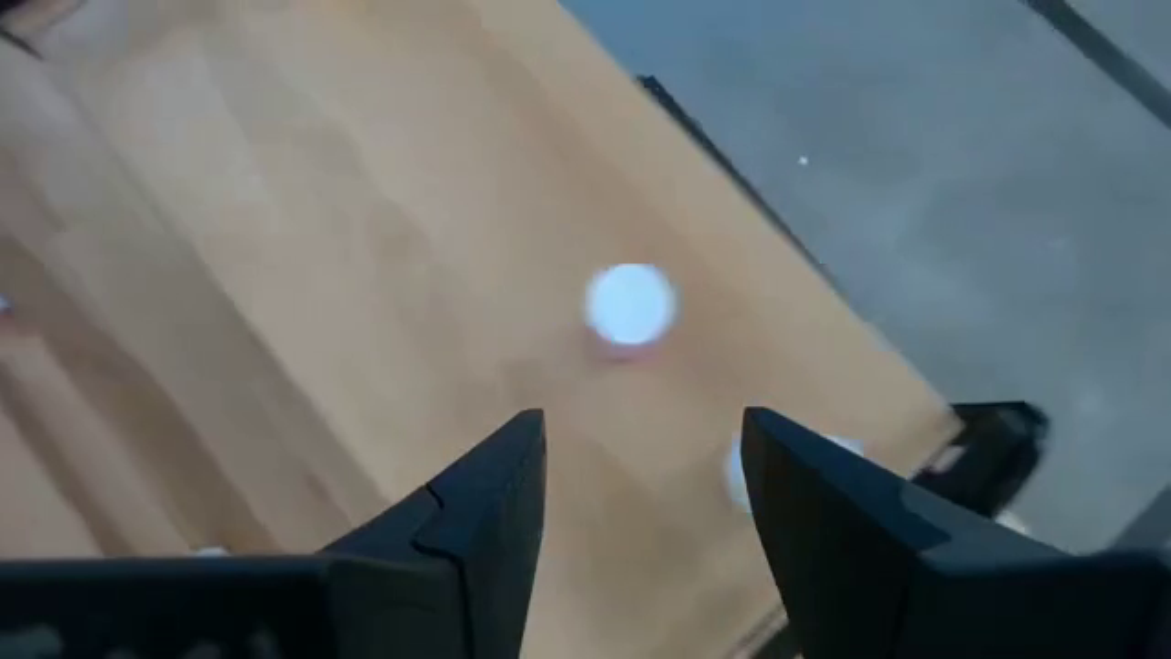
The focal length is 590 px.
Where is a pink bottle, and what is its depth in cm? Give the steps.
Location: (630, 306)
Edge pixels: (607, 267), (654, 344)
Size in pixels = √((654 - 607)² + (344 - 267)²) = 90 px
Physical size ≈ 2.8 cm
Depth = focal length × physical size / size in pixels = 590 × 2.8 / 90 = 18.4 cm
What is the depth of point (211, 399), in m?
0.388
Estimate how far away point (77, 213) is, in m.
0.408
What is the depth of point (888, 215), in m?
1.278
